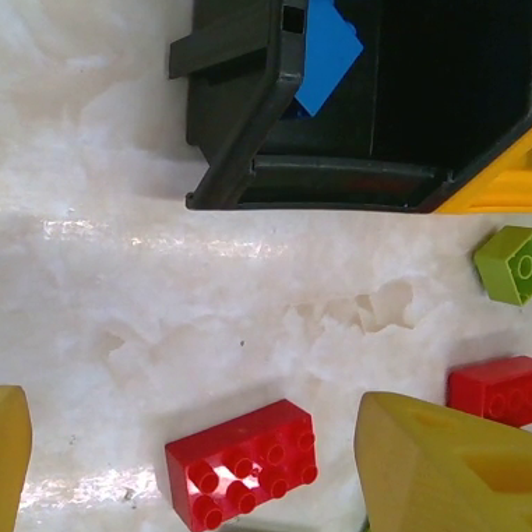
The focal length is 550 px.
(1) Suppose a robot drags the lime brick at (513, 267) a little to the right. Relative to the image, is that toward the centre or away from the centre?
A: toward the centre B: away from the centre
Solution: B: away from the centre
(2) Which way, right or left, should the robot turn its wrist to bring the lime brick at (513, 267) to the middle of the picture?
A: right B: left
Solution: A: right
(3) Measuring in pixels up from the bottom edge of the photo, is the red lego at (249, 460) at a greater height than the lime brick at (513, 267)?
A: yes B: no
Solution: B: no
